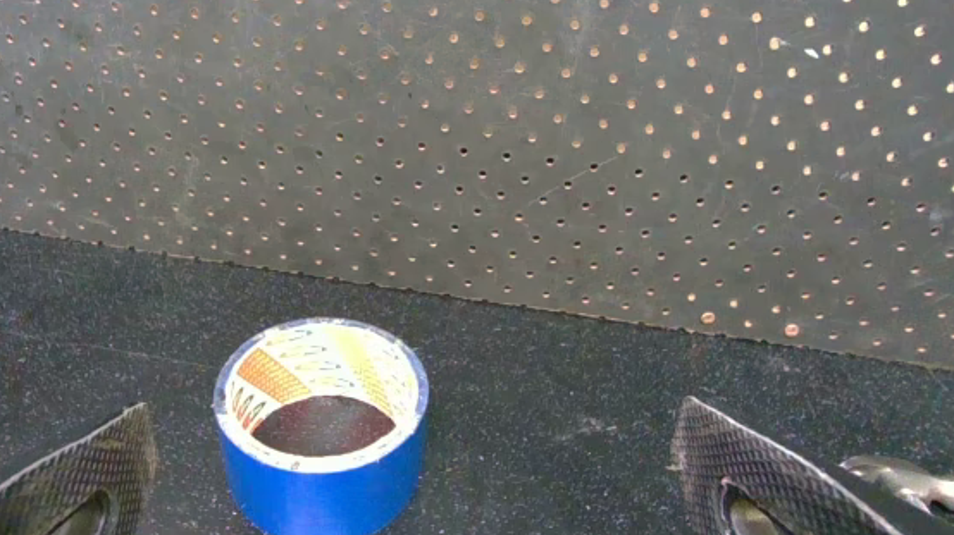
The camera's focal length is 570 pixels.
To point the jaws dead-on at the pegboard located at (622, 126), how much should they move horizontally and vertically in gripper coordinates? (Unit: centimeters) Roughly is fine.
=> Move 11 centimeters right and 2 centimeters down.
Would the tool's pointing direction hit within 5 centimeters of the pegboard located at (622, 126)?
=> No
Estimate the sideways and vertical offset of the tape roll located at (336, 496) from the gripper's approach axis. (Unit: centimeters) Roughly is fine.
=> Move 3 centimeters left and 12 centimeters down.
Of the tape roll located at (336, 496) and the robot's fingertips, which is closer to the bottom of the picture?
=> The tape roll located at (336, 496) is closer to the bottom edge than the robot's fingertips.
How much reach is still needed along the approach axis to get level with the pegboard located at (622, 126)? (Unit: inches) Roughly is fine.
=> Roughly 9 inches ahead of the tips.
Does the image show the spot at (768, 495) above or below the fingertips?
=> The spot at (768, 495) appears below the fingertips in the image.
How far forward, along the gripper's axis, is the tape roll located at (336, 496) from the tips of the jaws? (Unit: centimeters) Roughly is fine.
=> 7 centimeters.
